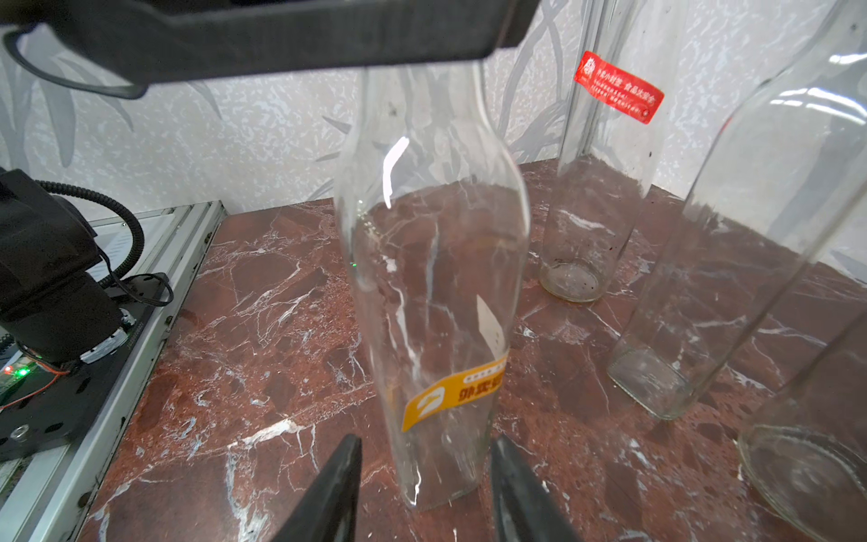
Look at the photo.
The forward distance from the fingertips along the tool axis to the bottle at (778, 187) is 7.5 centimetres.
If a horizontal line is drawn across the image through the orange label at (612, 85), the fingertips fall below it.
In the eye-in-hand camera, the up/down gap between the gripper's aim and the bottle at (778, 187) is 5.9 centimetres up.
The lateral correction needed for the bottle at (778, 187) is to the right.
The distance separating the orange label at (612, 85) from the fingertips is 25.2 centimetres.
